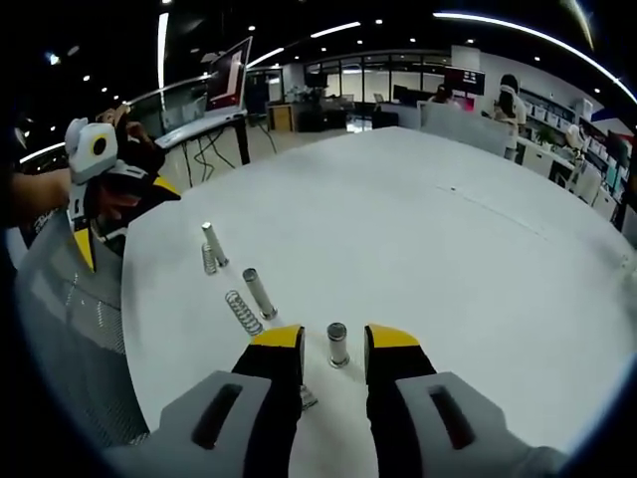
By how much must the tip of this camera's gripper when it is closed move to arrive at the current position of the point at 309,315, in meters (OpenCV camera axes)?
(-0.020, 0.011, 0.061)

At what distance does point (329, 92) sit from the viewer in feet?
15.520

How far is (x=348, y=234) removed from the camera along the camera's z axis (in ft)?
0.915

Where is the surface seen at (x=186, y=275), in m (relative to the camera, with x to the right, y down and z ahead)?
(-0.183, 0.050, 0.230)

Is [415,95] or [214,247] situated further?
[415,95]

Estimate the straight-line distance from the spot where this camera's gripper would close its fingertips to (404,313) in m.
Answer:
0.089

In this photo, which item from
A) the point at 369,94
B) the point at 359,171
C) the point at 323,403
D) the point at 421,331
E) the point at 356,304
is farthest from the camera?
the point at 369,94

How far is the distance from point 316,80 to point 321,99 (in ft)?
2.032

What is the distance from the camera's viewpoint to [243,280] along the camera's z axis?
22.4 cm

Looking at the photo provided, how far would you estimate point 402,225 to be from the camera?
0.289 m

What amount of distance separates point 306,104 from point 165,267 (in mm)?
4983

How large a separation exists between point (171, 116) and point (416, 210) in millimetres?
5309

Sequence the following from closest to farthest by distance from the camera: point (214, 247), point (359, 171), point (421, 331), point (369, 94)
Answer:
1. point (421, 331)
2. point (214, 247)
3. point (359, 171)
4. point (369, 94)

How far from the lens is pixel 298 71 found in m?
4.469

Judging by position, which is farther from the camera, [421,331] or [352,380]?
[421,331]

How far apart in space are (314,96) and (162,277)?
5123mm

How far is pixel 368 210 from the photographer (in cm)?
32.4

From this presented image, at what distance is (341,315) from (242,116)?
0.559 m

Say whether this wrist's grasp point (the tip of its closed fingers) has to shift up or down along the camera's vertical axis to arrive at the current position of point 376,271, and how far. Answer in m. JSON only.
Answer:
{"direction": "up", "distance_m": 0.024}

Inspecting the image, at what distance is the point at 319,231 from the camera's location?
0.948 ft

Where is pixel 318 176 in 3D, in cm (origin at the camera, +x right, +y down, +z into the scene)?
(-1.8, -13.0, 44.4)

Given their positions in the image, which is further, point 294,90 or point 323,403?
point 294,90

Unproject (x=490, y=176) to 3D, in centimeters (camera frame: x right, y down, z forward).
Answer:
(47.8, -17.6, 46.0)

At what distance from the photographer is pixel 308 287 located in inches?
8.39

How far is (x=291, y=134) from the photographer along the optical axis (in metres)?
4.087

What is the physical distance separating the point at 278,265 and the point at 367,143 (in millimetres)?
592

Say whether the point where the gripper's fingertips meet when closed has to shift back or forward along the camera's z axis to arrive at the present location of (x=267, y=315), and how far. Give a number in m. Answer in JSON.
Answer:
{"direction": "forward", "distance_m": 0.059}
